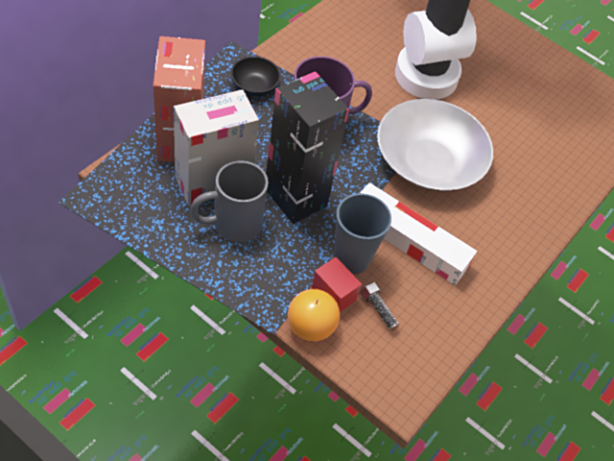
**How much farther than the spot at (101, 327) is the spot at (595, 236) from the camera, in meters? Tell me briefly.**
0.34 m more distance.

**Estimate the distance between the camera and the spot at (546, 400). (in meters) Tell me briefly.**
Its depth is about 2.14 m.

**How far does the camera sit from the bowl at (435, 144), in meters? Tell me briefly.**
The camera is 1.35 m from the bowl at (435, 144).

